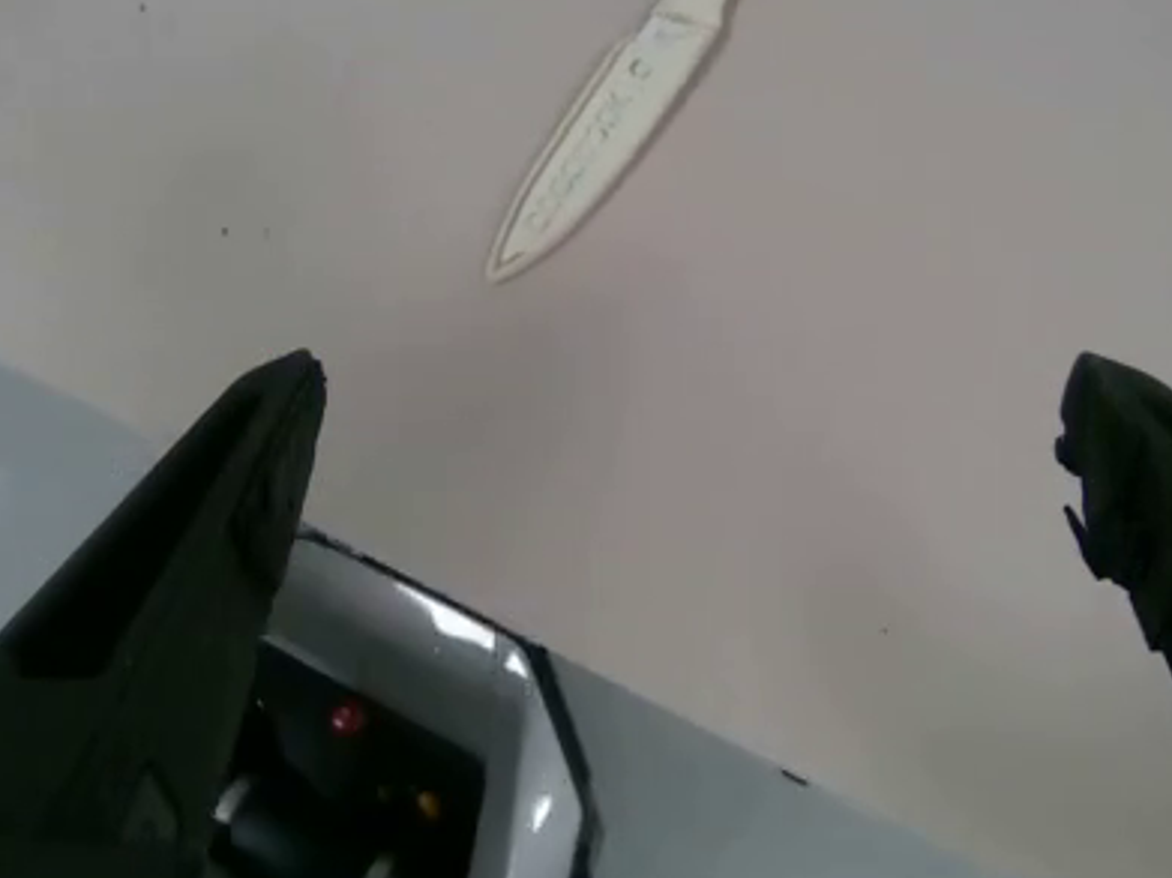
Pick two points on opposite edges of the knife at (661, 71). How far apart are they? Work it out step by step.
True size ≈ 2.8 cm
Edge pixels: (620, 41), (687, 91)
Apparent size = √((687 − 620)² + (91 − 41)²) = 84 px
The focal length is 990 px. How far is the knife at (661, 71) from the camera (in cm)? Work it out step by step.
Distance from the camera = focal length × true size / apparent size = 990 × 2.8 / 84 = 33.0 cm
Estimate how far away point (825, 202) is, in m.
0.31
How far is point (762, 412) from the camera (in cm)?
29.8
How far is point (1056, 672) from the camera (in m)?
0.27
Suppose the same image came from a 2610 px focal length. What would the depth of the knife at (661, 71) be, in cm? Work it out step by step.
Distance from the camera = focal length × true size / apparent size = 2610 × 2.8 / 84 = 87.0 cm
